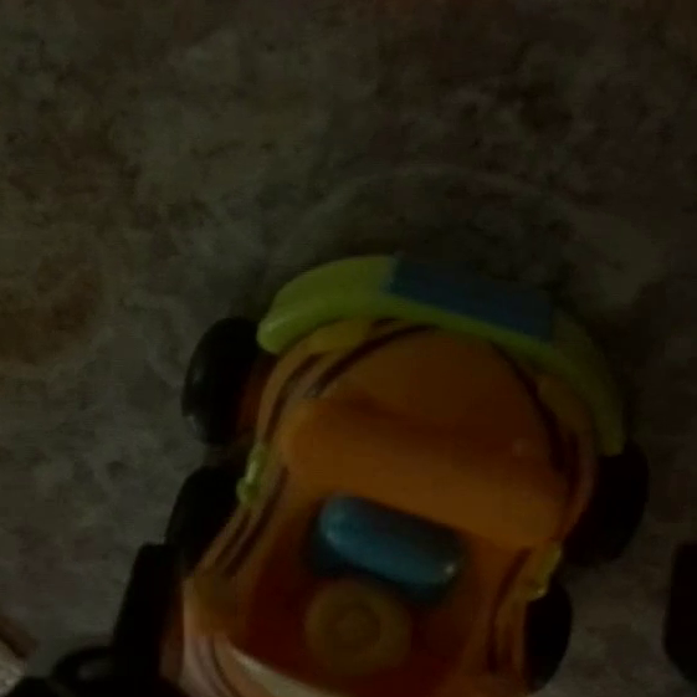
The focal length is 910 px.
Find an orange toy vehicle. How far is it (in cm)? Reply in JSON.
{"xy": [410, 414], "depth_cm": 15.3}
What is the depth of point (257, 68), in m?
0.181
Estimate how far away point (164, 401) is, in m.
0.230
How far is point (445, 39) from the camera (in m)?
0.169
